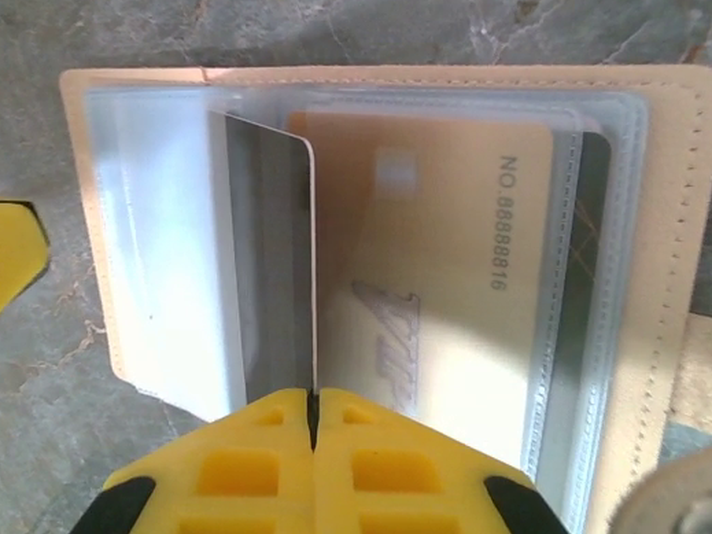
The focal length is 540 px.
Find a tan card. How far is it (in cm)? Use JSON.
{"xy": [431, 205], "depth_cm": 10.2}
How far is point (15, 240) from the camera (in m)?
0.118
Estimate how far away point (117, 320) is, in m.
0.176
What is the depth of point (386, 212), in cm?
10.7
